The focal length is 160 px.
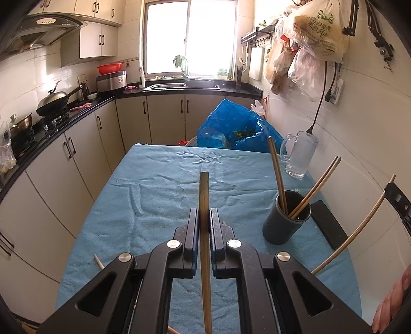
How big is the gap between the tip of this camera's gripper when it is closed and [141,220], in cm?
26.5

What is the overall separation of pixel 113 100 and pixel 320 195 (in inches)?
68.34

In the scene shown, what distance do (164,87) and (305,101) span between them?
133.5 centimetres

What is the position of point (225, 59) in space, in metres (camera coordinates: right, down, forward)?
(0.264, -1.388, 1.592)

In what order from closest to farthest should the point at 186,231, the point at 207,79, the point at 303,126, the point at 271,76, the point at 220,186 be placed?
the point at 186,231 < the point at 220,186 < the point at 303,126 < the point at 271,76 < the point at 207,79

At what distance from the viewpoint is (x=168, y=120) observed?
57.57 inches

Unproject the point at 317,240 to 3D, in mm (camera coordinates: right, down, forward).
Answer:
(291, 177, 299)

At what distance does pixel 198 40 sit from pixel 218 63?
0.402 meters

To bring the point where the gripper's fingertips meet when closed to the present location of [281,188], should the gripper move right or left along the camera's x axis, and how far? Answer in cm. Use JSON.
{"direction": "right", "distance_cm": 15.4}

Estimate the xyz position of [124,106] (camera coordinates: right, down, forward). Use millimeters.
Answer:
(-807, -660, 1351)

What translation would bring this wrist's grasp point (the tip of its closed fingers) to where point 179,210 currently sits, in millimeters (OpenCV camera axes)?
(-59, 59, 240)

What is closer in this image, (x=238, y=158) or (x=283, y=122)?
(x=238, y=158)

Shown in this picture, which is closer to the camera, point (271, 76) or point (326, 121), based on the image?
point (326, 121)

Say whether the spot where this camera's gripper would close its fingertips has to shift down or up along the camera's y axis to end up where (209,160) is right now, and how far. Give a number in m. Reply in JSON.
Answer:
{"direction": "up", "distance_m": 0.073}

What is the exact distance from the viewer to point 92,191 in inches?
42.30

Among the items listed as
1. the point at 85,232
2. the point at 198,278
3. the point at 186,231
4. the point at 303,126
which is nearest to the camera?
the point at 186,231

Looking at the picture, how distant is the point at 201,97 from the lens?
4.372ft

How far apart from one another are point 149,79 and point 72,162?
1.451 metres

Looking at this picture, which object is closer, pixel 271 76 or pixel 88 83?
pixel 271 76

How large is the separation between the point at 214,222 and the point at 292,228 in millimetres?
240

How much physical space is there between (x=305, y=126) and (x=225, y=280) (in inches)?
31.35

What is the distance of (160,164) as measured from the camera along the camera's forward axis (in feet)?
1.670

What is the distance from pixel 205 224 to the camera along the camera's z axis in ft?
0.369

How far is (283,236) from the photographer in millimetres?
280

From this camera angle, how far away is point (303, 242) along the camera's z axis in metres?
0.300

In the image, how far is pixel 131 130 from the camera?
1.528 metres

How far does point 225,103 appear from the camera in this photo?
0.753 metres
